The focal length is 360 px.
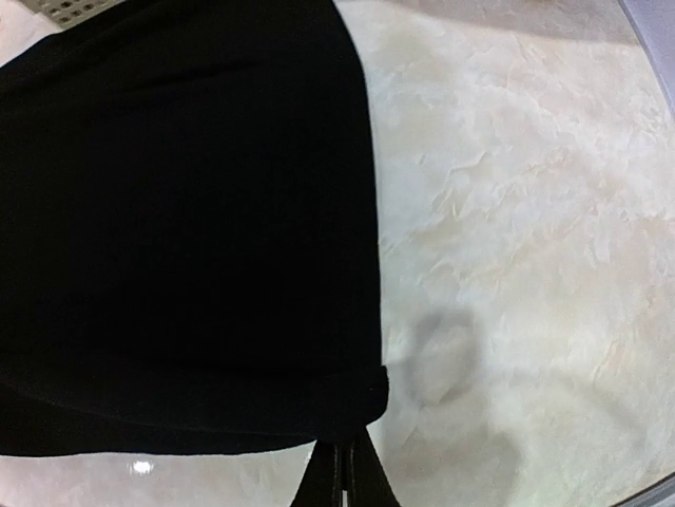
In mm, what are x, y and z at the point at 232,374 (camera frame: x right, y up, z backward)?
(-58, -66, -183)

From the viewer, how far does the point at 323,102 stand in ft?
0.65

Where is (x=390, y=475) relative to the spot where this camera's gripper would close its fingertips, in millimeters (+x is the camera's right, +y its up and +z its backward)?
(29, -77, -88)

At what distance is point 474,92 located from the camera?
199 mm

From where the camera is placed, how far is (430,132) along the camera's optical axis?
198mm

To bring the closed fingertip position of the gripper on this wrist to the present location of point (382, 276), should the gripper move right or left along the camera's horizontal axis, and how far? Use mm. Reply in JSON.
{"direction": "right", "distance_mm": 22}

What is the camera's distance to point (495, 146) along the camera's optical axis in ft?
0.64

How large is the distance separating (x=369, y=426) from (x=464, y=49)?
0.24 m

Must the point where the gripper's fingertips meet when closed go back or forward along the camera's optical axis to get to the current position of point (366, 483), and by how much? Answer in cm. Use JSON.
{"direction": "back", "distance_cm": 3.1}

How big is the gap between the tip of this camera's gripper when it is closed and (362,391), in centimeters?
9.1

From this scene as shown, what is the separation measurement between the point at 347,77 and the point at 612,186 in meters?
0.19

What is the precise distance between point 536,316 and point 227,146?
20.4 cm

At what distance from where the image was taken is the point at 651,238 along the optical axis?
0.599 feet

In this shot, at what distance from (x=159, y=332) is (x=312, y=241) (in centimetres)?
10.3

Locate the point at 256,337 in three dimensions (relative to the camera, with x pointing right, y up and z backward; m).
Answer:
(-0.044, -0.046, -0.186)

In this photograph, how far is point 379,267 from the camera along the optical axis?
0.19m

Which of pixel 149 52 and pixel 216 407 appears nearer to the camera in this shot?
pixel 216 407

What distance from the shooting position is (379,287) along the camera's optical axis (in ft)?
0.63

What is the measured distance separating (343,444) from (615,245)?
21.2cm

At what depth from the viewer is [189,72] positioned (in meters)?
0.20

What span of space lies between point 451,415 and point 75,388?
23.3cm

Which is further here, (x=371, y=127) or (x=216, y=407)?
(x=371, y=127)

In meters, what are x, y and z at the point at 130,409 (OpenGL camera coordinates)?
(-0.127, -0.095, -0.179)

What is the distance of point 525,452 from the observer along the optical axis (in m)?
0.18
